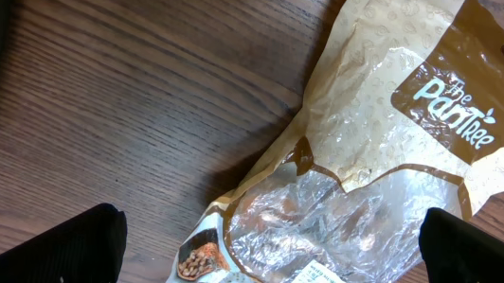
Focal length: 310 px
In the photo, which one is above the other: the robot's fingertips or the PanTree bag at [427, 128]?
the PanTree bag at [427, 128]
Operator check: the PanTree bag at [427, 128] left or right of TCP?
right
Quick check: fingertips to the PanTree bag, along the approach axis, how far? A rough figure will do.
0.06 m
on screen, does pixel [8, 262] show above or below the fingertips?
below
